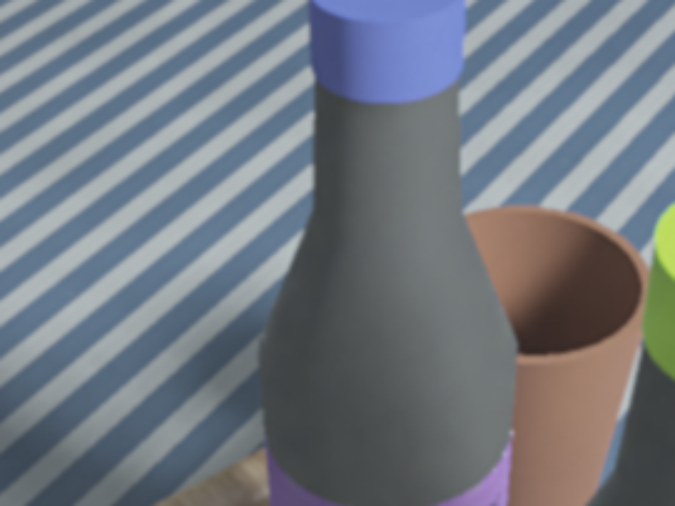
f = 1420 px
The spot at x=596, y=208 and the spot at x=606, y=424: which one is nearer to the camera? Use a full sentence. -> When the spot at x=596, y=208 and the spot at x=606, y=424 are compared by distance to the camera, the closer is the spot at x=606, y=424.
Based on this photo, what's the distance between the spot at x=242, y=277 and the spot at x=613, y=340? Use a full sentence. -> In the real scene, the spot at x=242, y=277 and the spot at x=613, y=340 are separated by 9 inches, point to point.
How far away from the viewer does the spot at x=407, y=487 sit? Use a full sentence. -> The distance between the camera and the spot at x=407, y=487 comes out to 12 inches.
